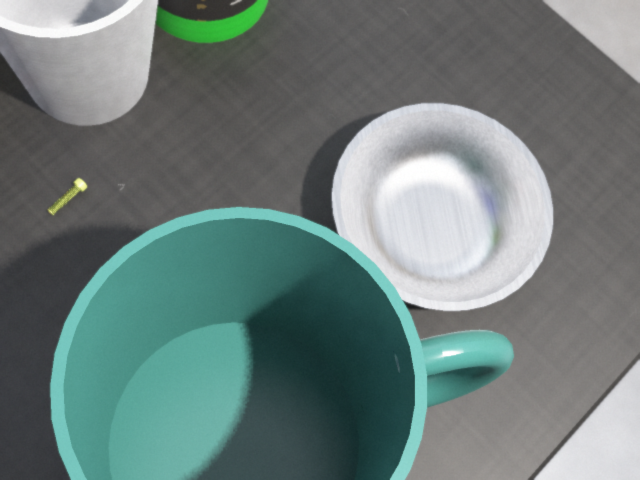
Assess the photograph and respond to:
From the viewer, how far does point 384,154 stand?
35.3cm

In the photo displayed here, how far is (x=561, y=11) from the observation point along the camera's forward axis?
1.493 metres

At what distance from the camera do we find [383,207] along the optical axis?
354 mm

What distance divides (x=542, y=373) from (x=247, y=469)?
11.2 cm

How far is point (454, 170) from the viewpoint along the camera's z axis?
361 mm

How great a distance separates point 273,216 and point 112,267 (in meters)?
0.042

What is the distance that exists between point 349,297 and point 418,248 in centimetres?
9.1

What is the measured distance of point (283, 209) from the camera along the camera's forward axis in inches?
13.96

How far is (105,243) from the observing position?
34.3 cm

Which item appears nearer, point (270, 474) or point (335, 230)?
point (270, 474)

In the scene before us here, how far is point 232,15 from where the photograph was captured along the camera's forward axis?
36.3 centimetres

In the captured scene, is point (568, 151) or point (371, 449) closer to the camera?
point (371, 449)

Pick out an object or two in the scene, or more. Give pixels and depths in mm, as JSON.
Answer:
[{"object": "mug", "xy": [251, 358], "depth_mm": 329}]

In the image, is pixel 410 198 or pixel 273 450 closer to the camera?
pixel 273 450

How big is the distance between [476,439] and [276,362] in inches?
2.96

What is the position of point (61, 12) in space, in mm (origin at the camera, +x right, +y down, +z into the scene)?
(-99, -87, 361)

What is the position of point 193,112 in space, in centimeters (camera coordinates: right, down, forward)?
(-4.9, -4.9, 36.5)

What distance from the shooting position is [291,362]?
1.083 ft
